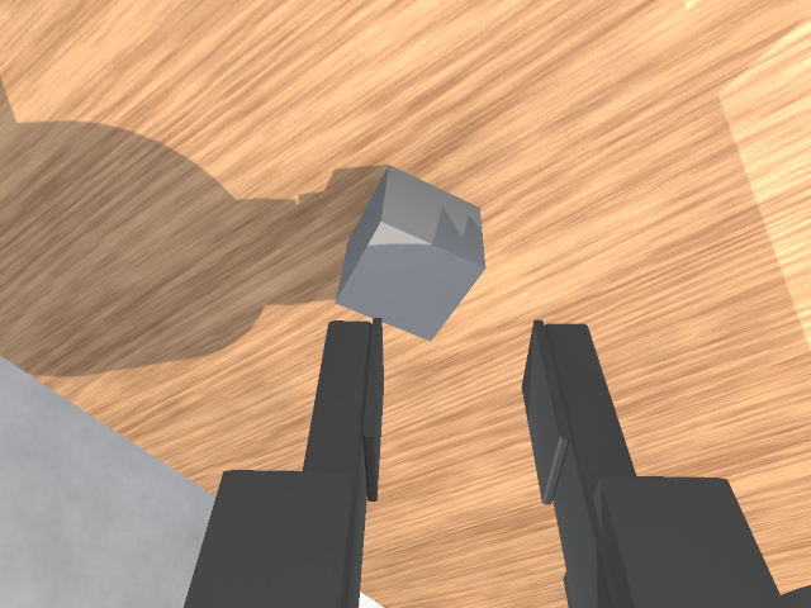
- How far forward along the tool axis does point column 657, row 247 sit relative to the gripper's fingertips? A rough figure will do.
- 2 inches.
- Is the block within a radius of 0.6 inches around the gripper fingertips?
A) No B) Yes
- A
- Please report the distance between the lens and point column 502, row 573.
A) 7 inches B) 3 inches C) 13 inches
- C
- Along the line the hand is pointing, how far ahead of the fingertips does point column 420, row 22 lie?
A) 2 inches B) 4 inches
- A
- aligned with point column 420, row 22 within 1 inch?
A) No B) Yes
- A
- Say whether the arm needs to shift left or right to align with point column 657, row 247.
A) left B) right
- B
